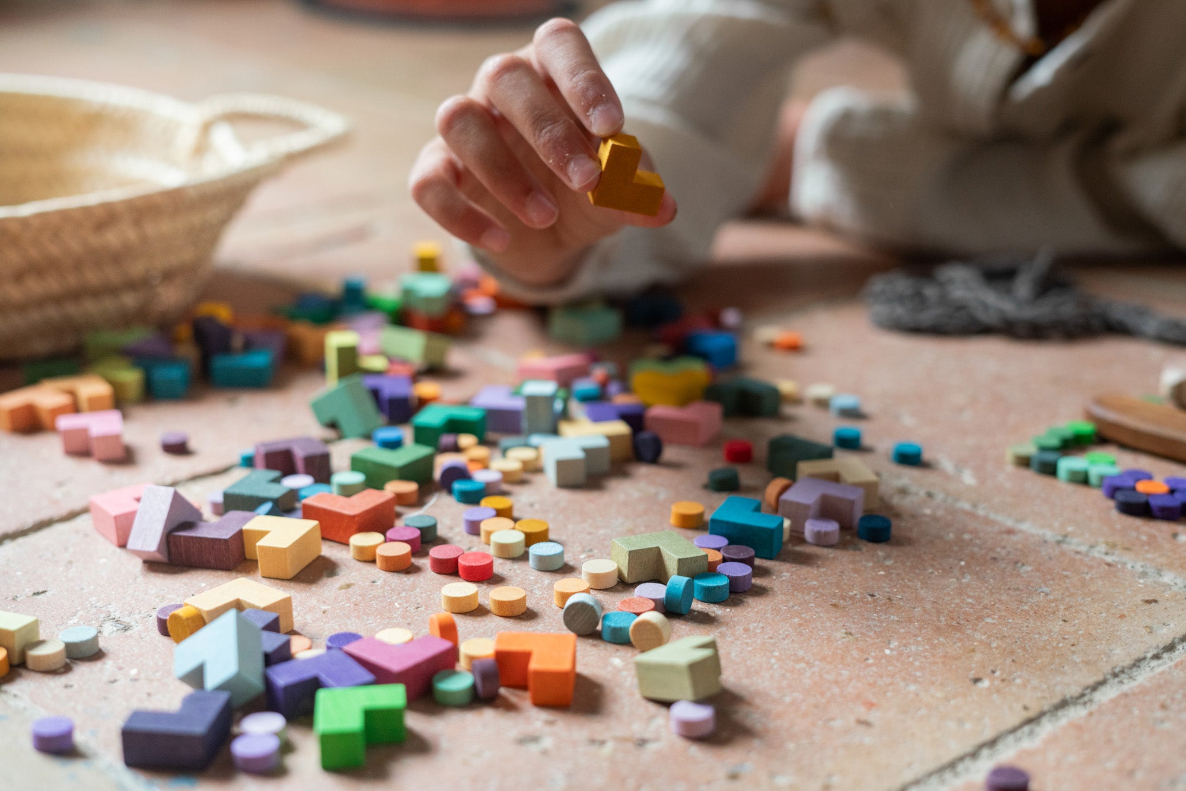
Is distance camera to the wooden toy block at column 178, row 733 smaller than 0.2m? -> no
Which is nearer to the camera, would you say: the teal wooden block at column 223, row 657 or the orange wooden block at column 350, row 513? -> the teal wooden block
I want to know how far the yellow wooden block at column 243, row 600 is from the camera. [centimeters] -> 42.9cm
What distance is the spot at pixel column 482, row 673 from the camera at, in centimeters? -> 40.1cm
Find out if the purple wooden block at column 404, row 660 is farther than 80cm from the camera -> no
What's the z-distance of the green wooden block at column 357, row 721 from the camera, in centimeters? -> 38.1cm
